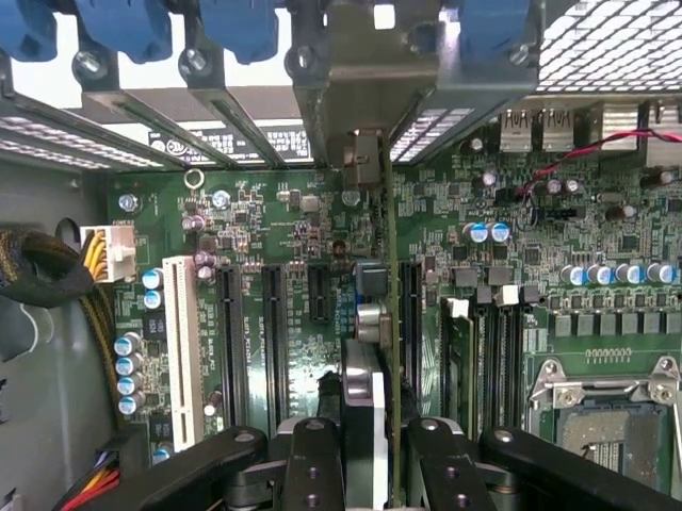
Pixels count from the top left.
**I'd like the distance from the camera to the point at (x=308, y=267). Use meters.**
Roughly 0.187 metres from the viewpoint.

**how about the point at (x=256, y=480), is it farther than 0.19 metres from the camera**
no

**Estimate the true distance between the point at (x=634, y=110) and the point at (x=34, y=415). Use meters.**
Best guess: 0.252 metres.

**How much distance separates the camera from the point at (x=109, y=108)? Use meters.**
The camera is 0.093 metres from the point at (x=109, y=108).

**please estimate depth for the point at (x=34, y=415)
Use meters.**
Roughly 0.151 metres.

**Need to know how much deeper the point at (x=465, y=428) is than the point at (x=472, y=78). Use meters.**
by 0.113 metres

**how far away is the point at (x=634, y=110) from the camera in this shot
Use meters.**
The depth is 0.159 metres.

